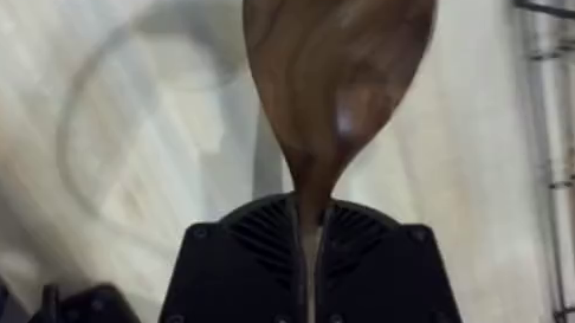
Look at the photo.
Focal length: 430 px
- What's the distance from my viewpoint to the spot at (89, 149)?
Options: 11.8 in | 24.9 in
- 11.8 in
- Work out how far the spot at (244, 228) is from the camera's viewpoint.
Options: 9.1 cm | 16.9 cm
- 16.9 cm
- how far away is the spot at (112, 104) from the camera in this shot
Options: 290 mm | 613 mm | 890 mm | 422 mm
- 290 mm
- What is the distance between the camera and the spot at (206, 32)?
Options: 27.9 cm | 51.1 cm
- 27.9 cm
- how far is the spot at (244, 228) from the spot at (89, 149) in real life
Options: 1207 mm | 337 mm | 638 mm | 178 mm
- 178 mm
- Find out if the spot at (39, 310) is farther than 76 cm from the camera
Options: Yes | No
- No
